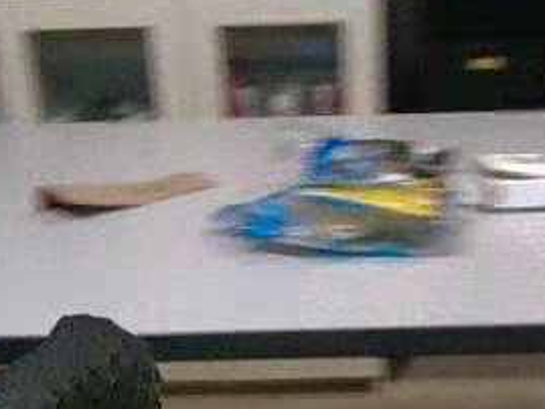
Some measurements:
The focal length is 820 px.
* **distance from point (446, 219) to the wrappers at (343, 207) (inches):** 3.9
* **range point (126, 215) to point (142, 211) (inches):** 0.6
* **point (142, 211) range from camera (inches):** 25.9
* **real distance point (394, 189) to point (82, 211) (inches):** 10.3
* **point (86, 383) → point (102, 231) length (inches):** 21.3
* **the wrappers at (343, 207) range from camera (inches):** 20.9
